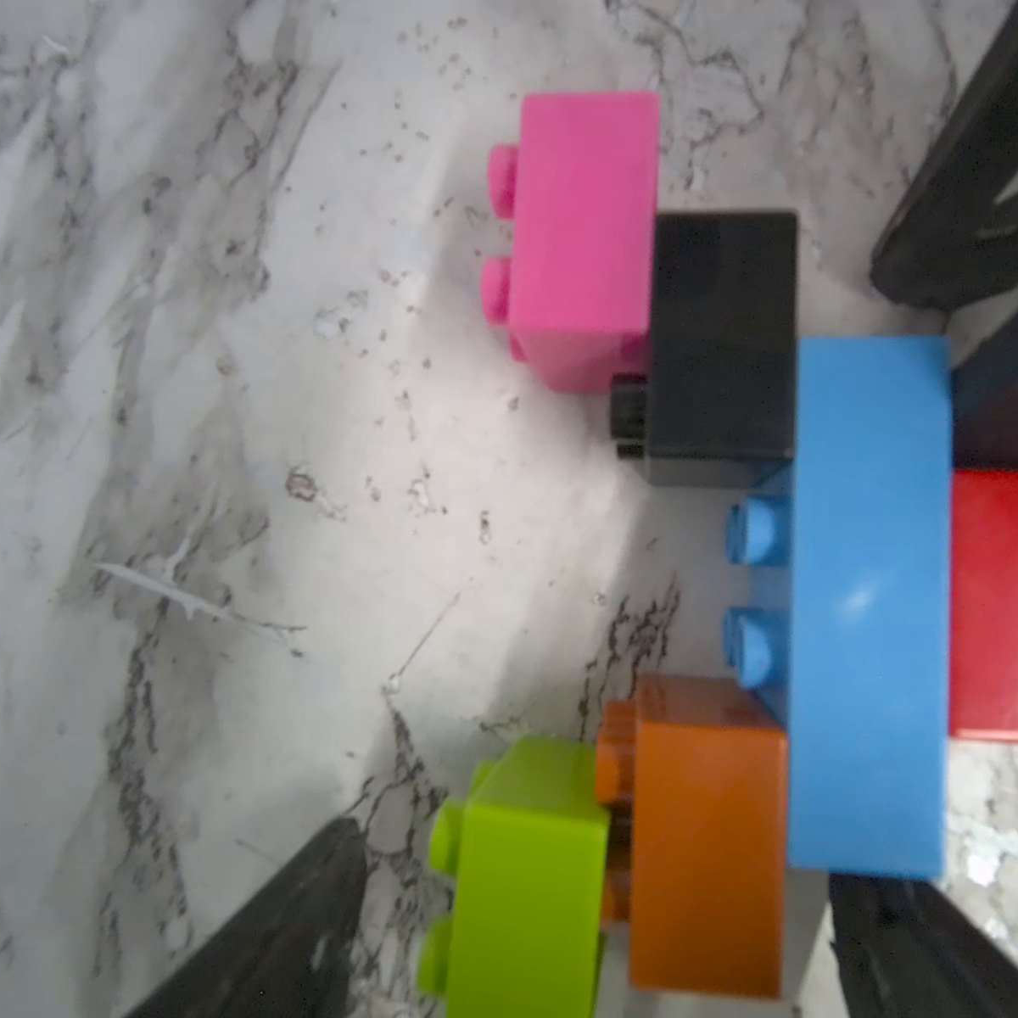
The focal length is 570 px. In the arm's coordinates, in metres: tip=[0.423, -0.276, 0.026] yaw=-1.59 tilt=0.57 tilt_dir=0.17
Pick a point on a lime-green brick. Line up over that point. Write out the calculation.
Lime-green brick: pixel (525, 945)
Going straight down, the gripper lands at: (592, 842)
Gap right in the image ≈ -0.006 m
Gap up in the image ≈ -0.003 m
Image right, in the arm's axes = (cos(yaw), sin(yaw)) = (cos(-1.59), sin(-1.59)) = (-0.019, -1.000)
Image up, in the arm's axes = (-sin(yaw), cos(yaw)) = (1.000, -0.019)
Move = gap right × image right + gap up × image up = -0.006 × (-0.019, -1.000) + (-0.003) × (1.000, -0.019) = (-0.003, 0.006) m
Goal = tip + move = (0.423, -0.276) + (-0.003, 0.006) = (0.420, -0.270) m
Distance to move = √((-0.003)² + 0.006²) = 0.007 m
Lined up already (within 0.02 m)? 0.007 < 0.02, so yes
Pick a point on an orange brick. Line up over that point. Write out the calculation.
Orange brick: pixel (700, 765)
Going straight down, the gripper lands at: (592, 842)
Gap right in the image ≈ 0.017 m
Gap up in the image ≈ 0.019 m
Image right, in the arm's axes = (cos(yaw), sin(yaw)) = (cos(-1.59), sin(-1.59)) = (-0.019, -1.000)
Image up, in the arm's axes = (-sin(yaw), cos(yaw)) = (1.000, -0.019)
Move = gap right × image right + gap up × image up = 0.017 × (-0.019, -1.000) + 0.019 × (1.000, -0.019) = (0.019, -0.017) m
Goal = tip + move = (0.423, -0.276) + (0.019, -0.017) = (0.442, -0.293) m
Distance to move = √(0.019² + (-0.017)²) = 0.025 m
Lined up already (within 0.02 m)? 0.025 ≥ 0.02, so no
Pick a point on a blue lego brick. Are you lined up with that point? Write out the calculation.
Blue lego brick: pixel (841, 532)
Going straight down, the gripper lands at: (592, 842)
Gap right in the image ≈ 0.034 m
Gap up in the image ≈ 0.046 m
Image right, in the arm's axes = (cos(yaw), sin(yaw)) = (cos(-1.59), sin(-1.59)) = (-0.019, -1.000)
Image up, in the arm's axes = (-sin(yaw), cos(yaw)) = (1.000, -0.019)
Move = gap right × image right + gap up × image up = 0.034 × (-0.019, -1.000) + 0.046 × (1.000, -0.019) = (0.045, -0.035) m
Goal = tip + move = (0.423, -0.276) + (0.045, -0.035) = (0.468, -0.311) m
Distance to move = √(0.045² + (-0.035)²) = 0.057 m
Lined up (within 0.02 m)? 0.057 ≥ 0.02, so no
